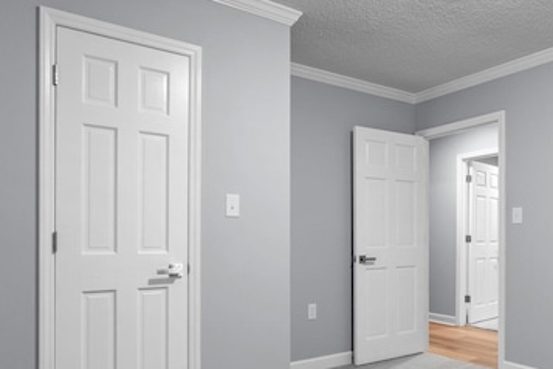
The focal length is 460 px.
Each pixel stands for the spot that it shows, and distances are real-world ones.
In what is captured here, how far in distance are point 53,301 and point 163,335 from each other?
21.2 inches

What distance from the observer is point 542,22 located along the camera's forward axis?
9.59 ft

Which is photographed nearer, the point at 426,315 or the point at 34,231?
the point at 34,231

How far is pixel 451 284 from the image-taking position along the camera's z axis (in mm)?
5398

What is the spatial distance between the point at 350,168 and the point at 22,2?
2.57 meters

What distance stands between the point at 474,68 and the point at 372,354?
8.34ft

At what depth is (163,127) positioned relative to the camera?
248cm

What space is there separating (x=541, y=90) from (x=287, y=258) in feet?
7.63

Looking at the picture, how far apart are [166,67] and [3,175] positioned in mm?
924

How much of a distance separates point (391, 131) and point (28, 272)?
10.8 feet

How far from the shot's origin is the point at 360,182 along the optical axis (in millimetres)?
3937

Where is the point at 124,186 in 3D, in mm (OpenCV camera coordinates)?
(-729, 24, 2348)

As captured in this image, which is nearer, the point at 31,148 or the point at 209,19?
the point at 31,148

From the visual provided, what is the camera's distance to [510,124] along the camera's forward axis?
3.59m

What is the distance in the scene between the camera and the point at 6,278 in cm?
205

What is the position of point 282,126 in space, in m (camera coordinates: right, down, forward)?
(0.05, -0.34, 2.87)

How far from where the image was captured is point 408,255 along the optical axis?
13.5 feet

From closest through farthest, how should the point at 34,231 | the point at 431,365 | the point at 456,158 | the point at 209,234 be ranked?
the point at 34,231 < the point at 209,234 < the point at 431,365 < the point at 456,158

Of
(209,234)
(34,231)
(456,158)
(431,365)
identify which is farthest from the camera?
(456,158)

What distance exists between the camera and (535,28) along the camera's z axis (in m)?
3.01

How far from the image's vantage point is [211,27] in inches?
107

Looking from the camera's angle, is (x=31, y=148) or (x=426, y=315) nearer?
(x=31, y=148)

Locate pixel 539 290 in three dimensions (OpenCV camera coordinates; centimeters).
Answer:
(199, 79, 322)
